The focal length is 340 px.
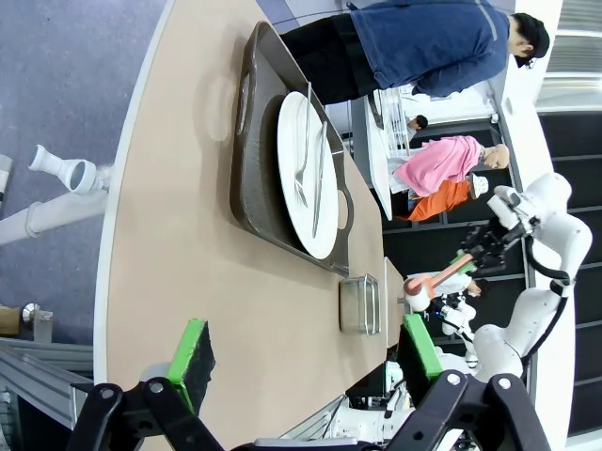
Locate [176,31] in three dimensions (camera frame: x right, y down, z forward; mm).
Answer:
(-114, -184, 264)

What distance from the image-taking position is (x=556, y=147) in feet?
11.235

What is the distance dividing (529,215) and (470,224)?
12.264ft

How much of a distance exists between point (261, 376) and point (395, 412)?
868mm

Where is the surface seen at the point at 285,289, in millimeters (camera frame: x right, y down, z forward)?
(-19, 76, 436)

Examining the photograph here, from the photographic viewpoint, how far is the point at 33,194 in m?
0.837

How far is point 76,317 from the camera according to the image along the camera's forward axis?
0.945 m

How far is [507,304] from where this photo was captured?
3.768 metres

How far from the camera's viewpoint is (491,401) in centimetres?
8.9

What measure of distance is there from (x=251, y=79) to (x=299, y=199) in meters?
0.181

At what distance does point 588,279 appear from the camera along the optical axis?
3147 mm

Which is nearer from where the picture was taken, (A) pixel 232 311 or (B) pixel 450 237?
(A) pixel 232 311

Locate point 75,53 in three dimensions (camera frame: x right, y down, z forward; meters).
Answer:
(-0.842, -0.666, 0.959)

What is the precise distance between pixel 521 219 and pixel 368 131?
92.6cm

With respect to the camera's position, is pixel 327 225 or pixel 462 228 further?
pixel 462 228

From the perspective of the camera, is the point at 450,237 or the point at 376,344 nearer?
the point at 376,344

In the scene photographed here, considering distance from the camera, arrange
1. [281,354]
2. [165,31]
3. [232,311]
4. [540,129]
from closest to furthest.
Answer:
1. [165,31]
2. [232,311]
3. [281,354]
4. [540,129]

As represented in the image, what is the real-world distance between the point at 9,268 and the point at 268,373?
90.1cm

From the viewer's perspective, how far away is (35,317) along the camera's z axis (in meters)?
0.761

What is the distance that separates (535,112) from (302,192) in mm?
4603

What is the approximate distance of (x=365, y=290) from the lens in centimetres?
63.9

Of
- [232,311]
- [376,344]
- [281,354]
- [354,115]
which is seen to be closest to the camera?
[232,311]

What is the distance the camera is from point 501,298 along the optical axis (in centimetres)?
381.5
